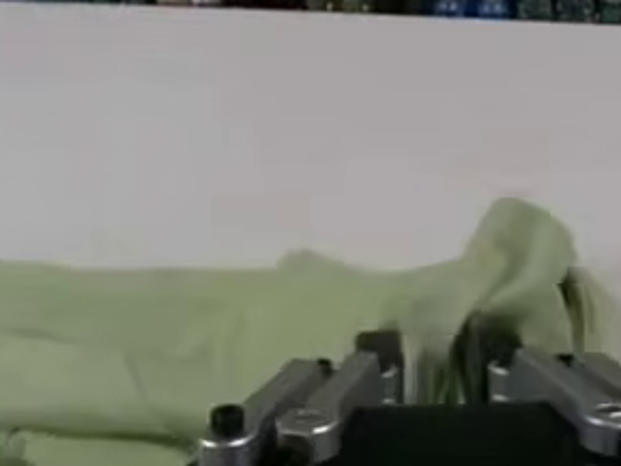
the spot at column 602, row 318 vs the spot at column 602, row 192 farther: The spot at column 602, row 192
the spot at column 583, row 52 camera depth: 21 inches
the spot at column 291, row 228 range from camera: 15 inches
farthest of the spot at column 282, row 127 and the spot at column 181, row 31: The spot at column 181, row 31
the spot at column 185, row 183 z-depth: 17 inches
